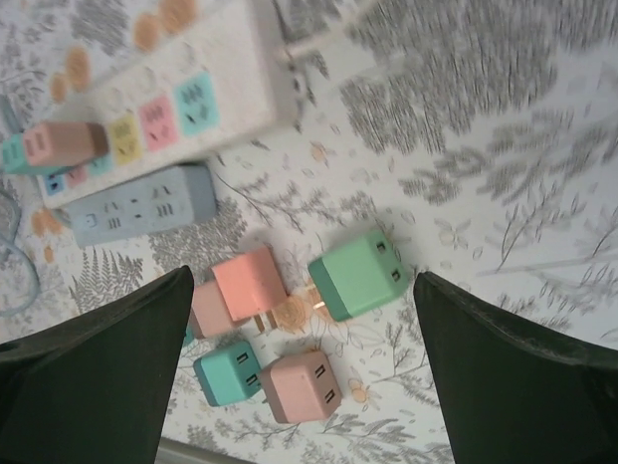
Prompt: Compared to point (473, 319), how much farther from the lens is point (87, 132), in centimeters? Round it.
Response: 20 cm

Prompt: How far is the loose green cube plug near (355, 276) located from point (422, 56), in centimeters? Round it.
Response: 12 cm

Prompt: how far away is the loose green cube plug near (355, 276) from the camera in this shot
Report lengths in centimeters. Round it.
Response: 22 cm

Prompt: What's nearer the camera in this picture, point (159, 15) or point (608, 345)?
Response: point (608, 345)

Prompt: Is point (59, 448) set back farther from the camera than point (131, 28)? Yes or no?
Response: no

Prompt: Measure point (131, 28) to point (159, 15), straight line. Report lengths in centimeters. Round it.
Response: 4 cm

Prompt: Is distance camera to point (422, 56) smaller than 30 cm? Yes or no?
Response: yes

